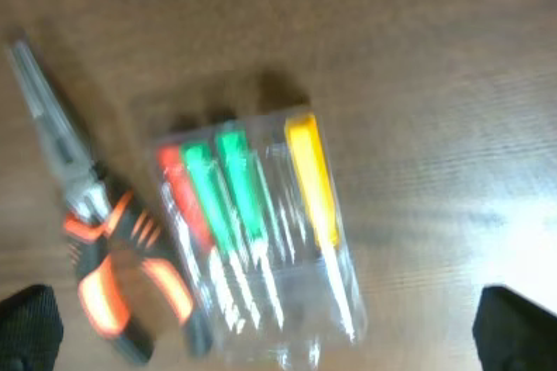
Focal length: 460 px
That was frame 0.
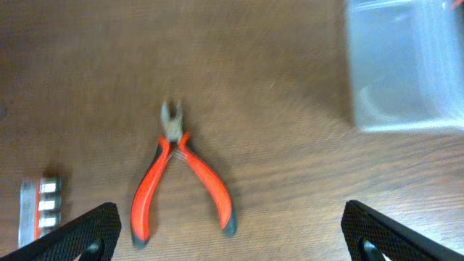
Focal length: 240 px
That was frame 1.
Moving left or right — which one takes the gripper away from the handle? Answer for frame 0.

Right.

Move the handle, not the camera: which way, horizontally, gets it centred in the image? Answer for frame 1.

Right.

